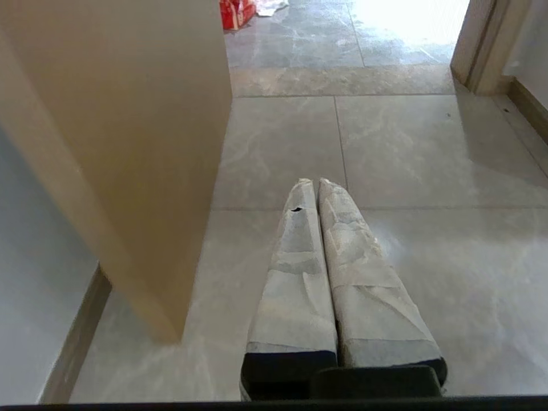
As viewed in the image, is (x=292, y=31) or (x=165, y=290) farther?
(x=292, y=31)

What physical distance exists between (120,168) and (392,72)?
4.526 ft

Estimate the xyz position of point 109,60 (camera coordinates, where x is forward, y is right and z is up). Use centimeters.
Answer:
(48.3, -21.2, 18.7)

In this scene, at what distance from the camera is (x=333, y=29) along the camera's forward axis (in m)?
1.910

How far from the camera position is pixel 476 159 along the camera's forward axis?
1160mm

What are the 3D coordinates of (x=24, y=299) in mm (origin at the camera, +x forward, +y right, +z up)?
(626, -417, -157)

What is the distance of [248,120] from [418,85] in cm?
70.9

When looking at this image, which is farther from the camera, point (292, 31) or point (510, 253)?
point (292, 31)

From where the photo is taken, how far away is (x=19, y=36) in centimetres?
32.6

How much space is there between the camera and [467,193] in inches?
41.63

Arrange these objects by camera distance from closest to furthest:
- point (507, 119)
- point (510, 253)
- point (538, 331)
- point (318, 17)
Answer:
point (538, 331)
point (510, 253)
point (507, 119)
point (318, 17)

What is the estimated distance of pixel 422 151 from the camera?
1.199 metres

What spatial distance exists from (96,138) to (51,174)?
67 millimetres

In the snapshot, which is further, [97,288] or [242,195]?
[242,195]

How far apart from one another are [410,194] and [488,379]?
51.6cm

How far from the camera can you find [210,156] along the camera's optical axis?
42.20 inches

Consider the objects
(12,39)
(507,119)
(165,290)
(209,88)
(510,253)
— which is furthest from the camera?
(507,119)

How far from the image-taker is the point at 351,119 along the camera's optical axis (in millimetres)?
1341

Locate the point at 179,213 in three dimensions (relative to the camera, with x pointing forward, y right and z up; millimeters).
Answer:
(781, -197, -17)

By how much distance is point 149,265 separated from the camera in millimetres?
615

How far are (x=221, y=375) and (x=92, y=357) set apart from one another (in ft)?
0.910

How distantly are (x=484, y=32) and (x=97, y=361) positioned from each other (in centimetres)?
156.5

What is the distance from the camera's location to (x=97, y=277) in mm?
843
